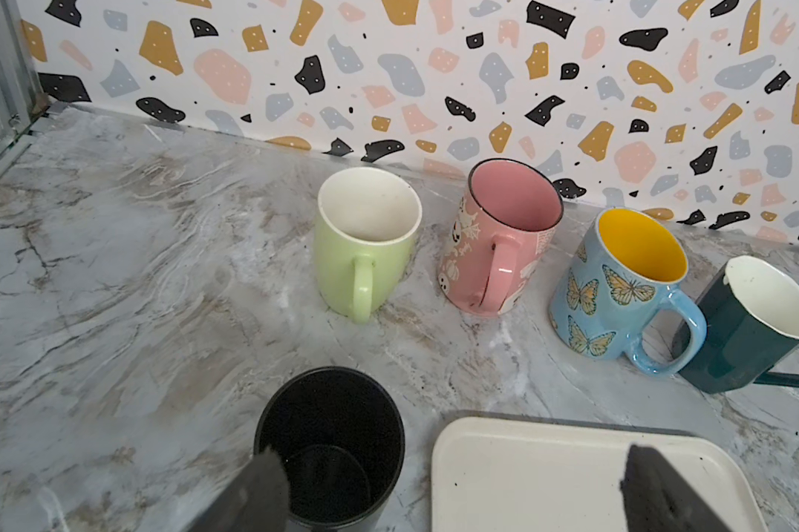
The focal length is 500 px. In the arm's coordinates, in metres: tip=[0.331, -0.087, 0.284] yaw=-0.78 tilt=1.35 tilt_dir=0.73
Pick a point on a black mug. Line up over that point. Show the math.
Black mug: at (330, 424)
Going straight down, the gripper lands: below the image
Error right in the image ≈ -0.021 m
Error up in the image ≈ 0.127 m
Image right, in the arm's axes = (cos(yaw), sin(yaw)) = (cos(-0.78), sin(-0.78)) = (0.711, -0.703)
Image up, in the arm's axes = (-sin(yaw), cos(yaw)) = (0.703, 0.711)
Move = error right × image right + error up × image up = -0.021 × (0.711, -0.703) + 0.127 × (0.703, 0.711) = (0.074, 0.105) m
Goal = tip + move = (0.331, -0.087) + (0.074, 0.105) = (0.405, 0.018) m
Length of the move = √(0.074² + 0.105²) = 0.128 m
Lined up already (within 0.02 m)? 0.128 ≥ 0.02, so no
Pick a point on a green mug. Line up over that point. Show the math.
Green mug: at (370, 207)
Going straight down, the gripper lands: below the image
Error right in the image ≈ -0.021 m
Error up in the image ≈ 0.291 m
Image right, in the arm's axes = (cos(yaw), sin(yaw)) = (cos(-0.78), sin(-0.78)) = (0.711, -0.703)
Image up, in the arm's axes = (-sin(yaw), cos(yaw)) = (0.703, 0.711)
Move = error right × image right + error up × image up = -0.021 × (0.711, -0.703) + 0.291 × (0.703, 0.711) = (0.190, 0.222) m
Goal = tip + move = (0.331, -0.087) + (0.190, 0.222) = (0.521, 0.135) m
Length of the move = √(0.190² + 0.222²) = 0.292 m
Lined up already (within 0.02 m)? 0.292 ≥ 0.02, so no
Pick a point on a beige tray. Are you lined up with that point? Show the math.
Beige tray: at (529, 516)
Going straight down, the gripper lands: below the image
Error right in the image ≈ 0.130 m
Error up in the image ≈ 0.102 m
Image right, in the arm's axes = (cos(yaw), sin(yaw)) = (cos(-0.78), sin(-0.78)) = (0.711, -0.703)
Image up, in the arm's axes = (-sin(yaw), cos(yaw)) = (0.703, 0.711)
Move = error right × image right + error up × image up = 0.130 × (0.711, -0.703) + 0.102 × (0.703, 0.711) = (0.164, -0.019) m
Goal = tip + move = (0.331, -0.087) + (0.164, -0.019) = (0.495, -0.106) m
Length of the move = √(0.164² + (-0.019)²) = 0.165 m
Lined up (within 0.02 m)? 0.165 ≥ 0.02, so no
